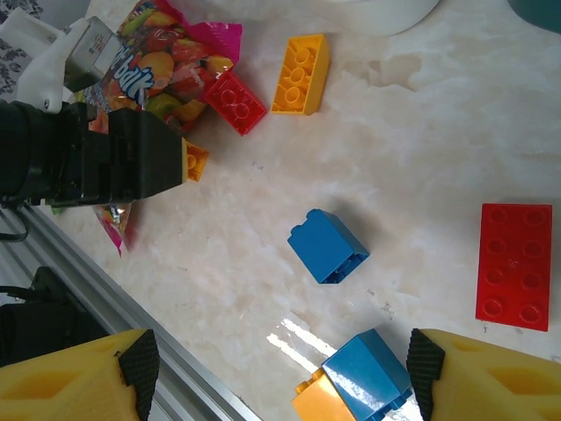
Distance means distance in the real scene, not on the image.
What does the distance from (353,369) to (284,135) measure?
0.610 feet

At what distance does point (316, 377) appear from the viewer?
21.4cm

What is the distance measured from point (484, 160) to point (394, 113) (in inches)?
2.69

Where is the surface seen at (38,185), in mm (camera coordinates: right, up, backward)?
(-140, 14, -202)

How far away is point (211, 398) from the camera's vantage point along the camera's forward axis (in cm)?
29.1

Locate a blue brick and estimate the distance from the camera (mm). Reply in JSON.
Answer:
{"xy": [328, 246], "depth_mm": 223}

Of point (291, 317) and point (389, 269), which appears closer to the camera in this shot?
point (389, 269)

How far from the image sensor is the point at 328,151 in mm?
271

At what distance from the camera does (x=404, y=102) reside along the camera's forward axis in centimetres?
24.6

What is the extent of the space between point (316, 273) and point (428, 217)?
0.081 meters

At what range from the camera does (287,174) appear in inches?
11.30

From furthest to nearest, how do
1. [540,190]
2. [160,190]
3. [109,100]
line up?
[109,100] > [160,190] > [540,190]

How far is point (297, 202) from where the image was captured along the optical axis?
27.8 centimetres

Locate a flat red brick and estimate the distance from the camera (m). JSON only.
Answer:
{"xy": [513, 264], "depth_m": 0.179}

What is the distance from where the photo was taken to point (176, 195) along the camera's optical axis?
0.353 m

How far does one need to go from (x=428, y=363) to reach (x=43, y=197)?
22.7 cm

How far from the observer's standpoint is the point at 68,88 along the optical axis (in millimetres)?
248

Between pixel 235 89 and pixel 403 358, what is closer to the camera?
pixel 403 358

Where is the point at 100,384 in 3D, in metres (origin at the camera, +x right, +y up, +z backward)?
(-0.034, -0.033, -0.065)
